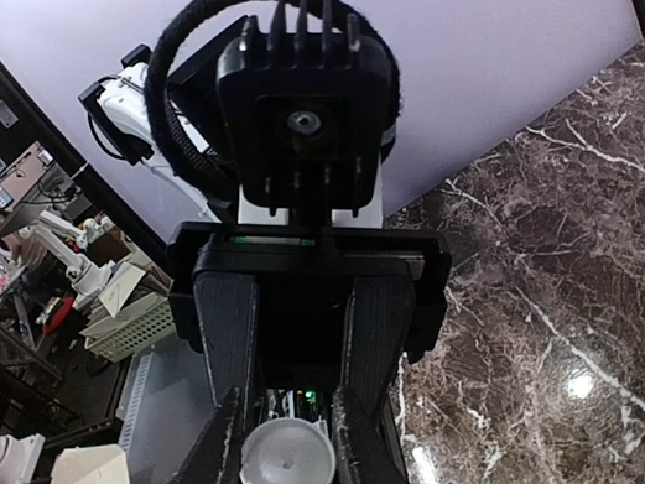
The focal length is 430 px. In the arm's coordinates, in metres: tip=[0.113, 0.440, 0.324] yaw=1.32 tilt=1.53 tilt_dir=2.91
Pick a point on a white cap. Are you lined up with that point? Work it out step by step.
White cap: at (286, 452)
Going straight down, the gripper lands: below the image
Error right in the image ≈ 0.007 m
Error up in the image ≈ -0.021 m (measured in the arm's xy plane; from this camera angle, the point appears above the landing spot)
Image right, in the arm's axes = (cos(yaw), sin(yaw)) = (cos(1.32), sin(1.32)) = (0.248, 0.969)
Image up, in the arm's axes = (-sin(yaw), cos(yaw)) = (-0.969, 0.248)
Move = error right * image right + error up * image up = 0.007 * (0.248, 0.969) + (-0.021) * (-0.969, 0.248) = (0.022, 0.002) m
Target = tip + move = (0.113, 0.440) + (0.022, 0.002) = (0.135, 0.442) m
Length of the move = sqrt(0.022^2 + 0.002^2) = 0.022 m
Lined up (within 0.02 m)? 0.022 >= 0.02, so no
